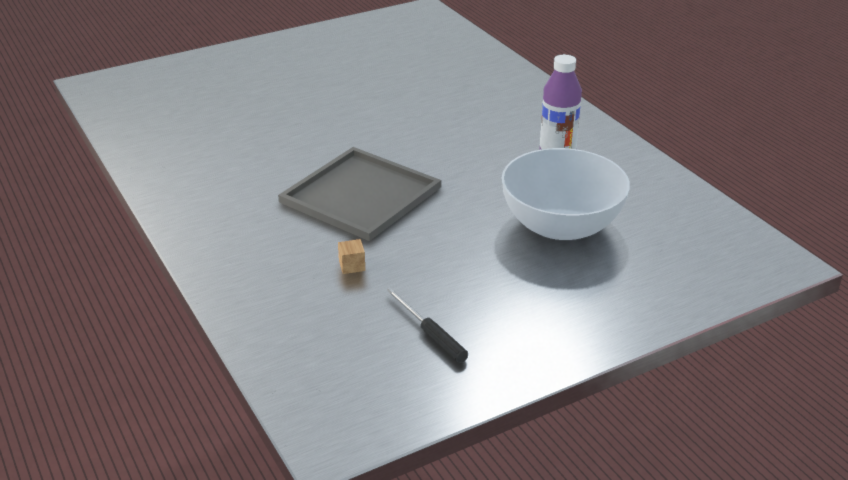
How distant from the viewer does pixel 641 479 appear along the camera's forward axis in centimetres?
212.7

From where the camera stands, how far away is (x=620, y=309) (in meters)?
1.263

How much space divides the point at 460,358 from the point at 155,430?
1259 mm

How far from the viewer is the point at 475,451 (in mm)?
2191

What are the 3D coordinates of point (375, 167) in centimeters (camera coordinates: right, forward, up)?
(-7.0, 152.7, 10.5)

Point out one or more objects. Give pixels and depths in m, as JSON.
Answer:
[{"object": "bowl", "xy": [564, 192], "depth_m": 1.449}, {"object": "bottle", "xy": [561, 106], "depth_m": 1.487}]

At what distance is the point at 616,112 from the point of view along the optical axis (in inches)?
133.82

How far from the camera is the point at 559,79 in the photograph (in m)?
1.477

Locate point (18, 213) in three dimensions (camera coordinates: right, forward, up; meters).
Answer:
(-1.124, 2.925, 0.073)

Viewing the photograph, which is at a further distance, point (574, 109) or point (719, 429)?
point (719, 429)

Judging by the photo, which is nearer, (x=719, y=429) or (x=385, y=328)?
(x=385, y=328)

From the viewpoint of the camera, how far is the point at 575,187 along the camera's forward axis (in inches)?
56.96

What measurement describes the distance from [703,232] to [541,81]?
0.476 m

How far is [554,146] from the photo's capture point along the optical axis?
1526 mm

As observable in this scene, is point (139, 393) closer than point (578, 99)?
No

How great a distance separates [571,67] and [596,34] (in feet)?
8.261

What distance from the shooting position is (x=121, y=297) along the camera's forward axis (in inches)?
103.00

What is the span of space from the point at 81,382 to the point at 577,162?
140.9 centimetres
